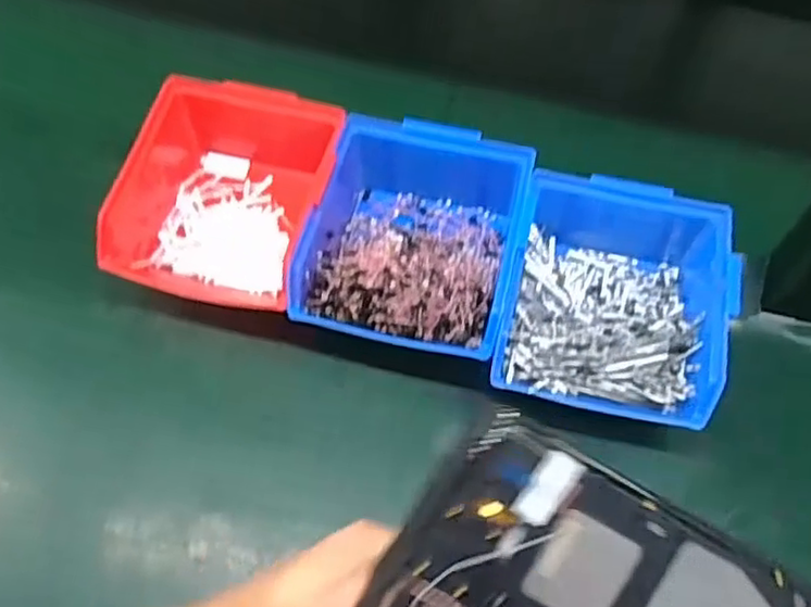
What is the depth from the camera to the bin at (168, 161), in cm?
46.3
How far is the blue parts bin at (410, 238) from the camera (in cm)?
44.5
